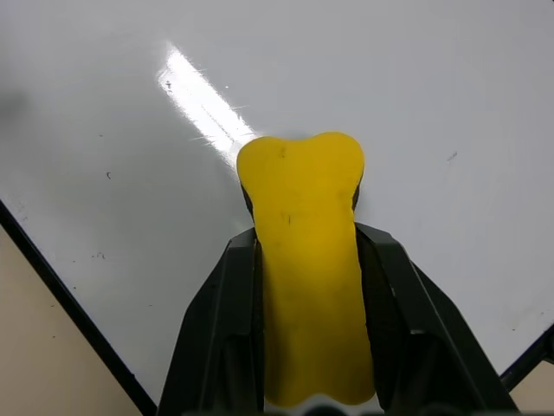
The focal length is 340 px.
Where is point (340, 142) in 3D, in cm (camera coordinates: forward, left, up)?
(9.4, -1.9, 1.8)

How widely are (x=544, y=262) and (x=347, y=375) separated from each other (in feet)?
0.268

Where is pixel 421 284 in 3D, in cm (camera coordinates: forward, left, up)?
(6.9, -3.0, -1.6)

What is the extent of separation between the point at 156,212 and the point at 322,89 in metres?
0.072

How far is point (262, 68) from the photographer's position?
123 mm

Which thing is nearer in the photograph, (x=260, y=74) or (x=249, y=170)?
(x=249, y=170)

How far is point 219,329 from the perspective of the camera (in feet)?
0.205

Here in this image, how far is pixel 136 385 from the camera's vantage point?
0.102m

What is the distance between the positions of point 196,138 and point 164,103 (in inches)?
0.69

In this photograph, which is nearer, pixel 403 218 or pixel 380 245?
pixel 380 245

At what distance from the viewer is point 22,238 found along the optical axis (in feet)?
0.363

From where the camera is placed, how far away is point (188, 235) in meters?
0.114

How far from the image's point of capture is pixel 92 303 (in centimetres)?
10.7

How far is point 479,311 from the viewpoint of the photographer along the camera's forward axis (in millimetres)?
108

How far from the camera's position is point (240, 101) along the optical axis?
122 millimetres

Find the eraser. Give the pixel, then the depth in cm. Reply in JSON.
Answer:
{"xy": [305, 261], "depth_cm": 8.3}

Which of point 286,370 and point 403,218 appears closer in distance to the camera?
point 286,370

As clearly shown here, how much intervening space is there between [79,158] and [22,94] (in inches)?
1.26
